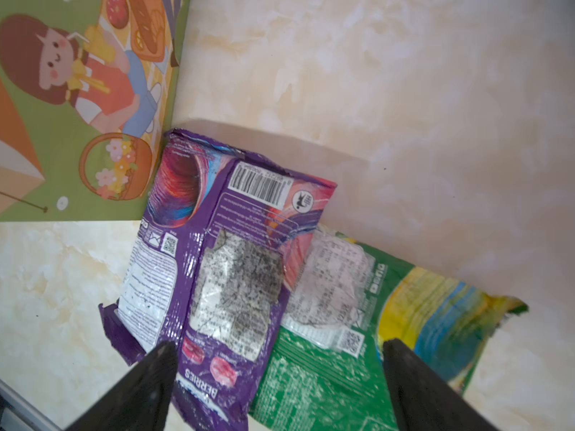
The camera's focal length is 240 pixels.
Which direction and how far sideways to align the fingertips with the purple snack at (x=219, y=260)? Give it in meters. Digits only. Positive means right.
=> -0.032
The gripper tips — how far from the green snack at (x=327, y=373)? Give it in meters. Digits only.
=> 0.056
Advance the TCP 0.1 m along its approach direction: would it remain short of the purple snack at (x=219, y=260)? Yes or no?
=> no
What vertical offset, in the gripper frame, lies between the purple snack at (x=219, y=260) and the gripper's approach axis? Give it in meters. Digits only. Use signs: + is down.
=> -0.005
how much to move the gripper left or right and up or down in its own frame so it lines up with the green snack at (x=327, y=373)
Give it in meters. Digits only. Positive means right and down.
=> (0.029, 0.044)
